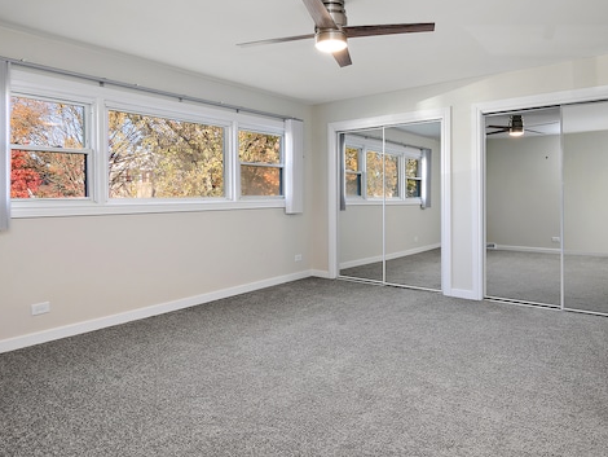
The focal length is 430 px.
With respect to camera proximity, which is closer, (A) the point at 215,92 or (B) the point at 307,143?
(A) the point at 215,92

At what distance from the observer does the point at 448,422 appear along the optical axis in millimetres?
2306

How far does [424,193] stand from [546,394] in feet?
10.4

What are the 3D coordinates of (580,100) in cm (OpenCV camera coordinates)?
(276, -128, 420)

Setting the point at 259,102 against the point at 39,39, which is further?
the point at 259,102

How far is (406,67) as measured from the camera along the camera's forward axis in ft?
14.6

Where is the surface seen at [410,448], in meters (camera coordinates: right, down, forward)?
(0.51, 1.04, 2.08)

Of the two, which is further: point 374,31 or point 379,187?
point 379,187

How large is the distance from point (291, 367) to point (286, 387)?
335mm

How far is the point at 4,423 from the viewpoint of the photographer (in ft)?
7.73

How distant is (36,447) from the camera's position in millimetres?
2136

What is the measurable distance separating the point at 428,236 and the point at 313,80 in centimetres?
237

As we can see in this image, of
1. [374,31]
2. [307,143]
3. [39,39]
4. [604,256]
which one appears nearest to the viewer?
[374,31]

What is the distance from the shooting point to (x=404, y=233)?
572cm

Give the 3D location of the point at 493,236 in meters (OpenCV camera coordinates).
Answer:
(2.17, 0.08, 4.89)

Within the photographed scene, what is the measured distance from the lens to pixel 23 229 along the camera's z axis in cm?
355

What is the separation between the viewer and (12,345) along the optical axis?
3515mm

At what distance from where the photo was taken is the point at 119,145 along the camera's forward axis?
429 centimetres

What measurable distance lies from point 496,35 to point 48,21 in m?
3.58

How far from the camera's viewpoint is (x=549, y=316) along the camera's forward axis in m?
4.24

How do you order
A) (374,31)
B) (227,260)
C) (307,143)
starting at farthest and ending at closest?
(307,143)
(227,260)
(374,31)

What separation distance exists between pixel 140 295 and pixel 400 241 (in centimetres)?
328

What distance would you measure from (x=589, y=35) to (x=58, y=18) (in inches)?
168
